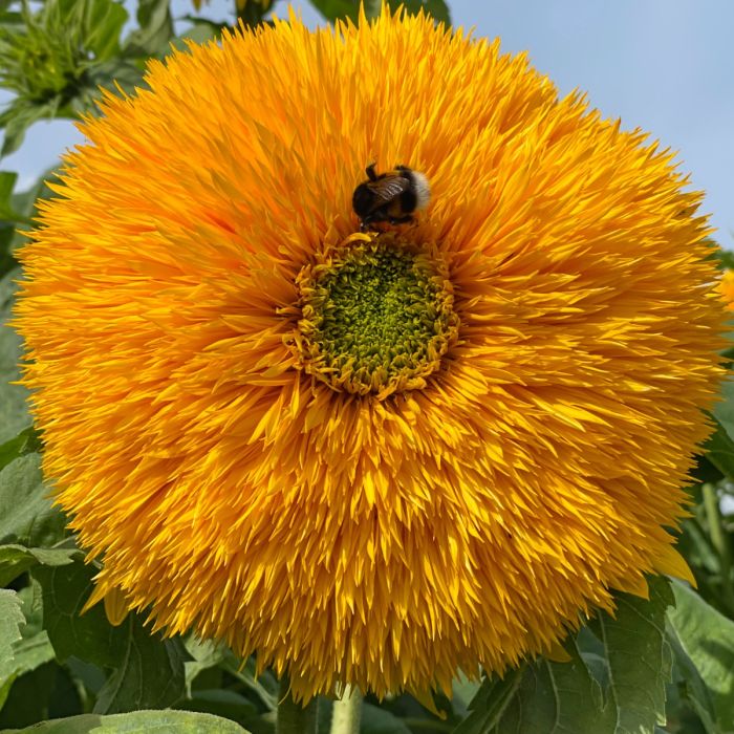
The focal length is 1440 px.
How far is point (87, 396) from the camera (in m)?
0.327
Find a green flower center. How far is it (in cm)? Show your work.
Position in the image: (375, 317)
Edge pixels: (306, 371), (440, 260)
Size in pixels = sqrt((440 - 306)**2 + (371 - 260)**2) = 174 px
Actual size ~ 4.1 cm
Depth = focal length * actual size / size in pixels = 1440 * 4.1 / 174 = 33.9 cm
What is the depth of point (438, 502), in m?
0.317
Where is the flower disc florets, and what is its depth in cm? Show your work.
Position in the image: (369, 353)
Edge pixels: (28, 249), (694, 448)
Size in pixels = sqrt((694 - 28)**2 + (448 - 249)**2) = 695 px
Actual size ~ 15.7 cm
Depth = focal length * actual size / size in pixels = 1440 * 15.7 / 695 = 32.5 cm
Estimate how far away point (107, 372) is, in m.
0.323
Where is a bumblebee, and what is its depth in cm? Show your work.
Position in the image: (390, 196)
Edge pixels: (352, 208), (428, 184)
Size in pixels = sqrt((428 - 352)**2 + (208 - 184)**2) = 80 px
Actual size ~ 1.8 cm
Depth = focal length * actual size / size in pixels = 1440 * 1.8 / 80 = 32.4 cm
